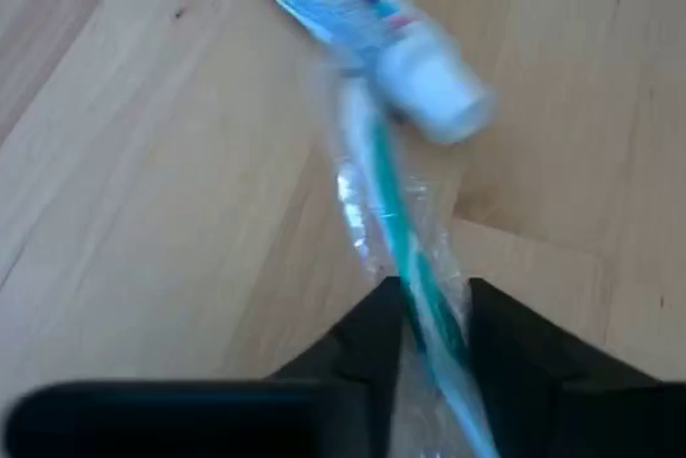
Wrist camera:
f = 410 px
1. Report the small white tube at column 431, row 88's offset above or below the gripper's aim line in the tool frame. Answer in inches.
Move 2.0 inches up.
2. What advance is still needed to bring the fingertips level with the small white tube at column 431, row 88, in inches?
It's 1.1 inches.
